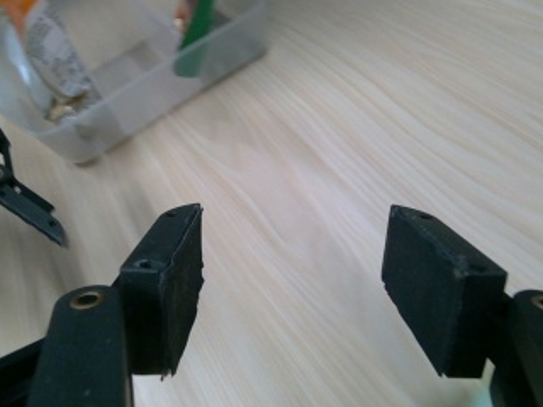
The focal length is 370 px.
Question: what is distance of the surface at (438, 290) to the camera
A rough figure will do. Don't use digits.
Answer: Eight centimetres.

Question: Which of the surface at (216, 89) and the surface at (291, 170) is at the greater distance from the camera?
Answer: The surface at (216, 89).

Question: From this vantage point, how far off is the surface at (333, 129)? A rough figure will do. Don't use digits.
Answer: Twenty-nine centimetres.

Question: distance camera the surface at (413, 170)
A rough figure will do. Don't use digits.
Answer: Twenty-six centimetres.

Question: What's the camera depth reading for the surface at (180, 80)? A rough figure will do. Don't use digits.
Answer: Thirty-one centimetres.

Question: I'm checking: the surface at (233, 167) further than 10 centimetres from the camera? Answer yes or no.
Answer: Yes.

